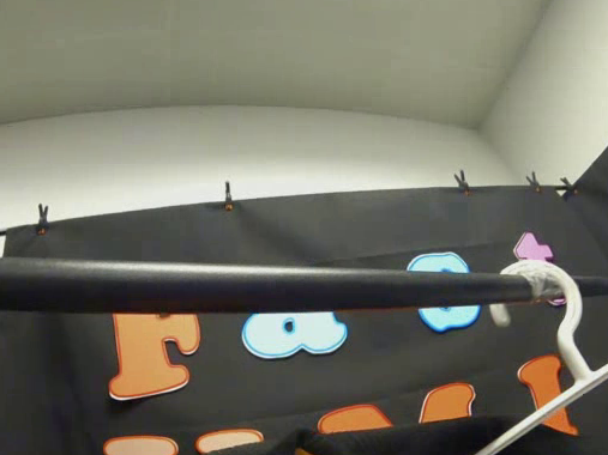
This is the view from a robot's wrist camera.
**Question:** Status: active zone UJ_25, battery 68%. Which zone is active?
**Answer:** The active zone is UJ_25.

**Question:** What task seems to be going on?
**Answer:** It looks like a garment on a hanger is being hung on or taken off a bar.

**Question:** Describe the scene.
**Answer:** A black bar crosses the view in front of a dark cloth backdrop held up by small clips. Colourful cut-out letters in orange, blue and purple are fixed to the cloth, and a white hanger hooks over the bar on the right. Pale walls and a ceiling are visible above.

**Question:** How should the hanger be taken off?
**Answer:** Hold it firmly, lift it until the hook clears the bar, then move it away without letting the garment slip.

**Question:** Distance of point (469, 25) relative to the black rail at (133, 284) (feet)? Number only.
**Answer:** 7.7

